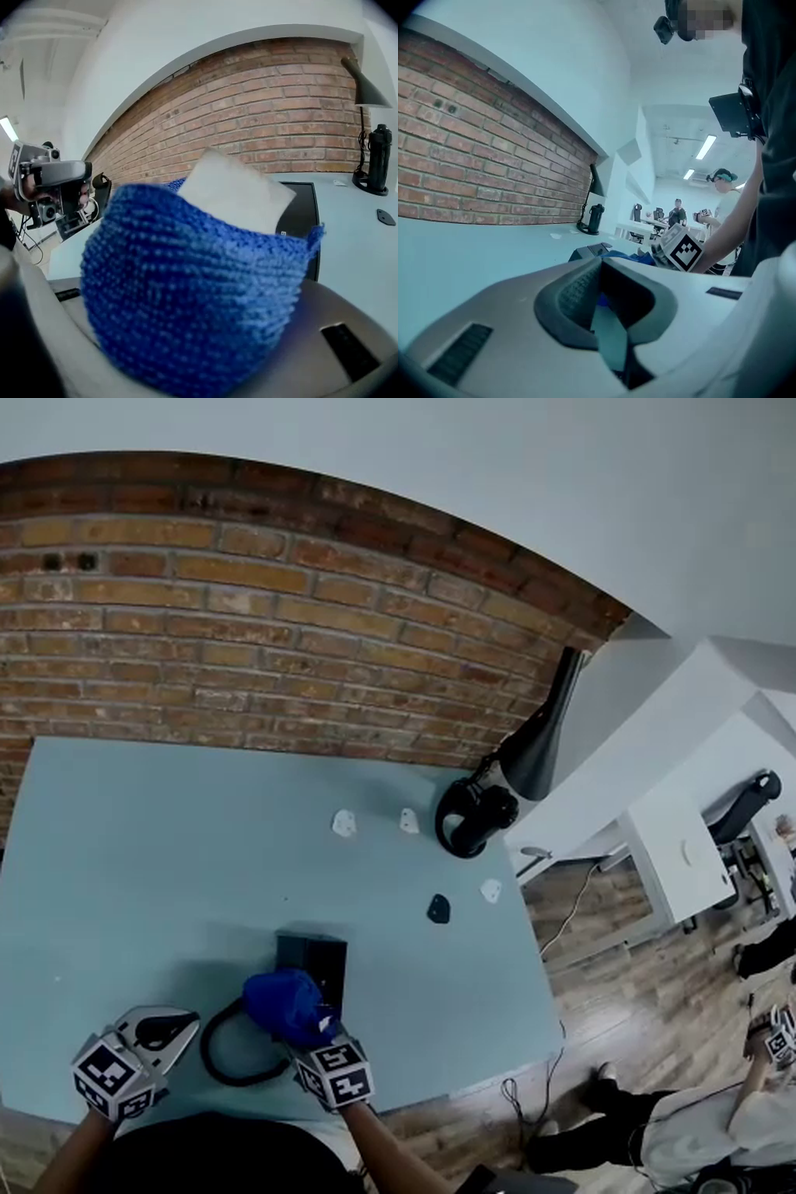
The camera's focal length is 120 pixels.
**Question:** The phone at (590, 252) from the spot at pixel (683, 237), distance (millimetres)?
**Answer:** 230

**Question:** The spot at pixel (692, 151) from the spot at pixel (601, 225), distance (millimetres)?
**Answer:** 3972

**Question:** The spot at pixel (574, 183) from the spot at pixel (492, 218), distance (millimetres)?
**Answer:** 613

**Question:** The spot at pixel (592, 190) from the spot at pixel (607, 127), distance (millimetres)?
**Answer:** 573

